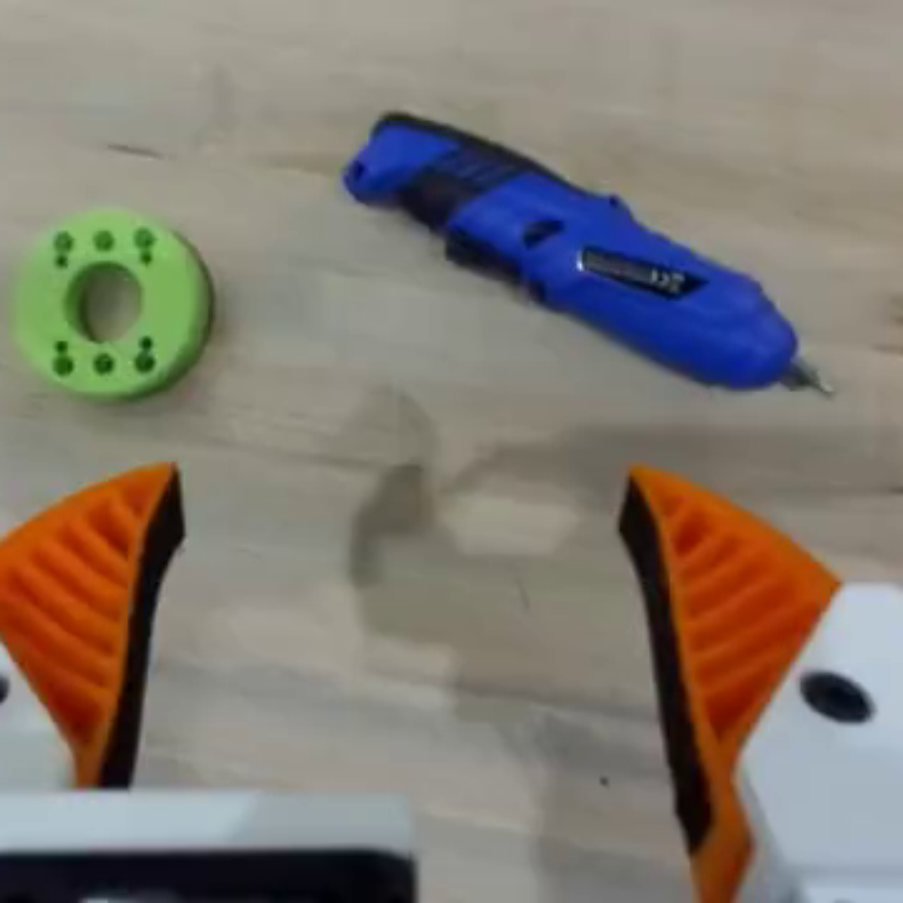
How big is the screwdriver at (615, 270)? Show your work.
Physical size ≈ 22.3 cm
Edges: (364, 143), (814, 371)
Apparent size = √((814 − 364)² + (371 − 143)²) = 504 px
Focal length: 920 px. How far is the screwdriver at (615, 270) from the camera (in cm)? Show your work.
Depth = focal length × physical size / apparent size = 920 × 22.3 / 504 = 40.7 cm
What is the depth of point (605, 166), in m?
0.428
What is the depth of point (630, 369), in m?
0.422
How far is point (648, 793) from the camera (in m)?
0.412
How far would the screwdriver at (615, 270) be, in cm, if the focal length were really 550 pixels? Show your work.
Depth = focal length × physical size / apparent size = 550 × 22.3 / 504 = 24.3 cm
